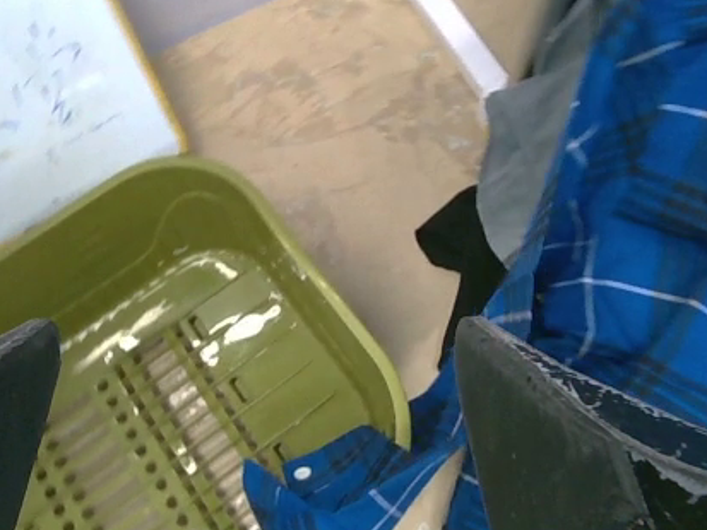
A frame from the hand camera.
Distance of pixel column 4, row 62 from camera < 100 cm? Yes
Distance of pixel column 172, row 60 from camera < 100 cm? Yes
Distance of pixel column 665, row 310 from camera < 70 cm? Yes
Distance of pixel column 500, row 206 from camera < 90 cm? Yes
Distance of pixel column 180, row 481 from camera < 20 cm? No
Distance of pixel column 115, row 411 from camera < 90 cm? Yes
